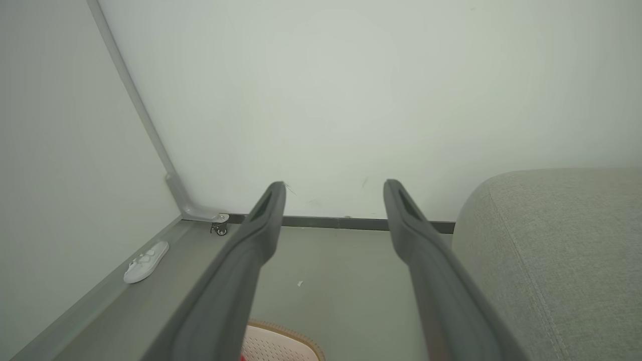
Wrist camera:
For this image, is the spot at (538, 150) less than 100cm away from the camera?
Yep.
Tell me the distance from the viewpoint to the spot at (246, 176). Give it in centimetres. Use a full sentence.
The spot at (246, 176) sits 84.5cm from the camera.
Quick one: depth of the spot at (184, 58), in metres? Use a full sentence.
The distance between the lens and the spot at (184, 58) is 0.689m.
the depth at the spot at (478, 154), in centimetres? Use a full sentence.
Relative to the camera, the spot at (478, 154) sits at a depth of 60.2cm.
